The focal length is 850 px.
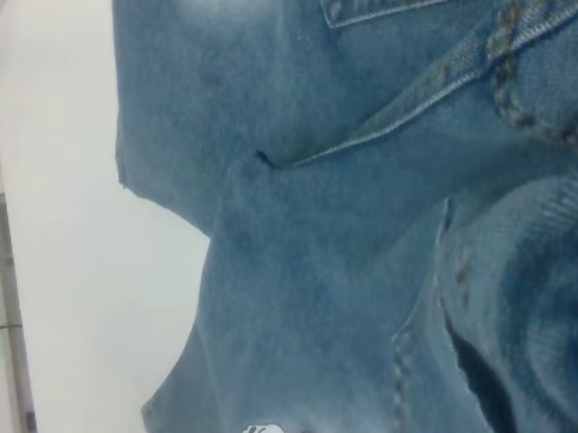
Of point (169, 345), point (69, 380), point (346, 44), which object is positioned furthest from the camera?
point (69, 380)

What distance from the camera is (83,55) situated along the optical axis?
2.216 ft

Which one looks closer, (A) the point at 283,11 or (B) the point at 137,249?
(A) the point at 283,11

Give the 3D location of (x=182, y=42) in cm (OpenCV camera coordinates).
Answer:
(-5.8, -9.4, 47.2)

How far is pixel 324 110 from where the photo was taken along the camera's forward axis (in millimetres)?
368

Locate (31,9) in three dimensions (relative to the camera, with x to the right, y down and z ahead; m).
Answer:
(-0.230, -0.185, 0.792)

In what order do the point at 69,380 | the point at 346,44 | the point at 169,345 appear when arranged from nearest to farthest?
the point at 346,44, the point at 169,345, the point at 69,380

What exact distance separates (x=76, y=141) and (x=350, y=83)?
41.2 centimetres

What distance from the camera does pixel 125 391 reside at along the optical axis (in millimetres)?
663

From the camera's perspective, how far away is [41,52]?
0.776 m

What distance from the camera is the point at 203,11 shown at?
17.77 inches

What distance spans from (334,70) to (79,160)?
0.397 meters

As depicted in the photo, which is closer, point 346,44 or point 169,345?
point 346,44

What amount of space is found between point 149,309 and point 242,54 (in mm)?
239

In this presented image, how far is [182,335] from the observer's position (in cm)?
55.4

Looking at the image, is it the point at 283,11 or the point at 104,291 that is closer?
the point at 283,11

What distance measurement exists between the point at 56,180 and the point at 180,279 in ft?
0.903

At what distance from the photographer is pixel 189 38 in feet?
1.529

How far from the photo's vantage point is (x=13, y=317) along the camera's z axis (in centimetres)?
178.9

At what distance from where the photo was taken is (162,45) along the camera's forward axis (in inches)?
19.32

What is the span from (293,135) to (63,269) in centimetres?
44.9

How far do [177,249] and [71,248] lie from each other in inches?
9.58

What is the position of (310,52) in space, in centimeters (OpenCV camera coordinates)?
(0.9, -7.1, 37.2)
